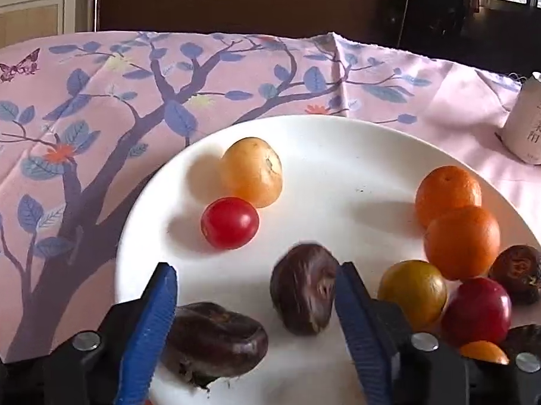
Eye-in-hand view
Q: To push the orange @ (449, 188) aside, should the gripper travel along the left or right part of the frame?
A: right
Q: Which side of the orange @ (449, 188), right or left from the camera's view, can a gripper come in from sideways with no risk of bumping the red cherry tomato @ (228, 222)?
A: right
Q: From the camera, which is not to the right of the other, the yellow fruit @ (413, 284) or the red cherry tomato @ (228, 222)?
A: the red cherry tomato
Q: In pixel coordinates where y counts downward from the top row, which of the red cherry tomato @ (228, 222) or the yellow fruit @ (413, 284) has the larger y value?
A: the yellow fruit
